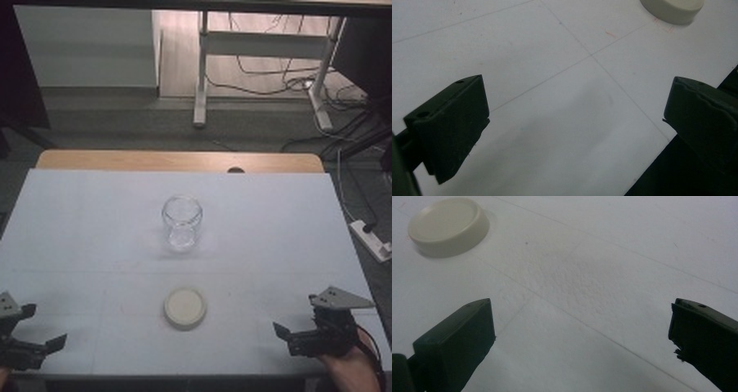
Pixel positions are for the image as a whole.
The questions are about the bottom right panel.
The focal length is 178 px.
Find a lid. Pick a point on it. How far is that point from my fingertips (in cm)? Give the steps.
Where the fingertips would meet: at (578, 307), depth ≈ 11.2 cm
Lid: at (449, 225), depth ≈ 19.3 cm
Ahead = object depth − fingertip depth = 19.3 − 11.2 = 8.1 cm
Right of the fingertips ≈ -13.5 cm
Down from the fingertips ≈ -8.3 cm
Distance = √(ahead² + right² + down²) = √(8.1² + (-13.5)² + (-8.3)²) = 17.8 cm
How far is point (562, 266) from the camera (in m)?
0.177
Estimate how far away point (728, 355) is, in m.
0.062
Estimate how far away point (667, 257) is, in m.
0.176
